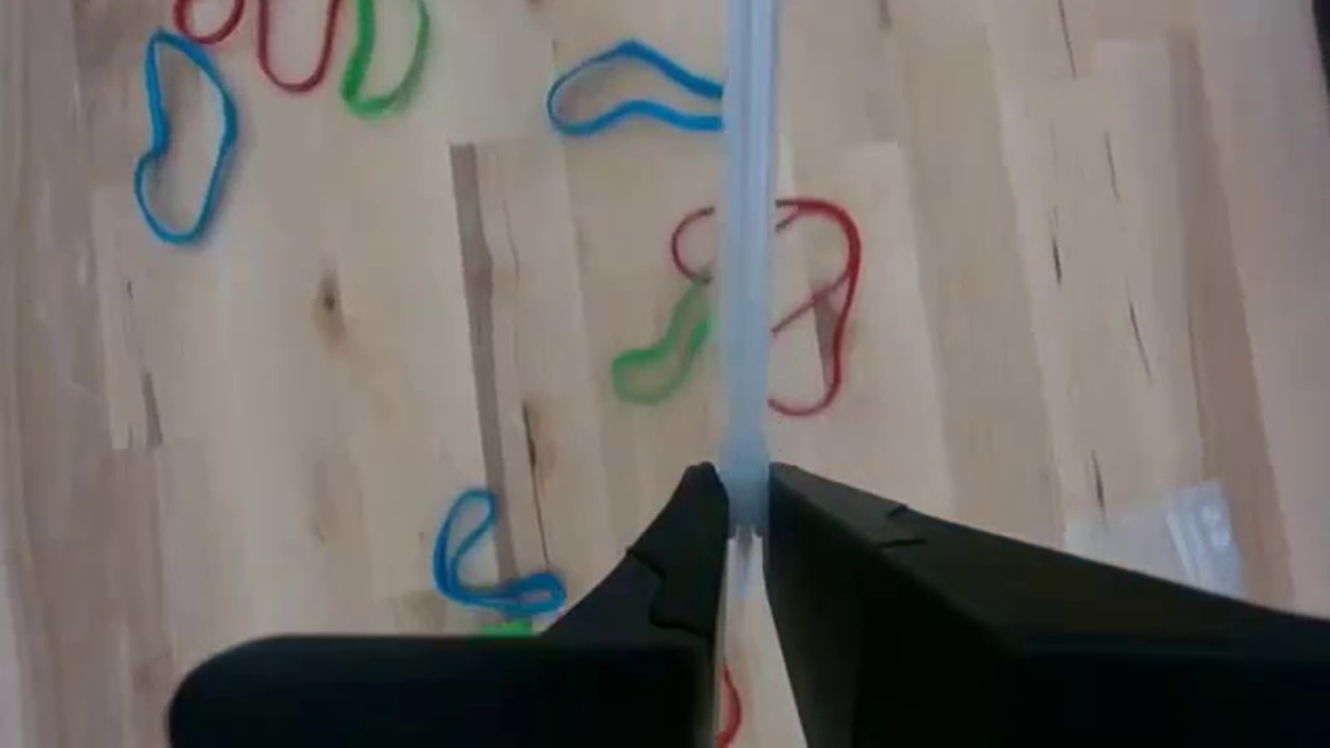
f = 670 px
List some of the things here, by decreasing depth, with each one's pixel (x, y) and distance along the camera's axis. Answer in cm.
1. red rubber band: [799, 208], 26.2 cm
2. blue rubber band: [634, 50], 26.1 cm
3. green rubber band: [682, 341], 25.6 cm
4. green rubber band: [356, 73], 25.5 cm
5. blue rubber band: [158, 121], 24.9 cm
6. blue rubber band: [533, 595], 24.9 cm

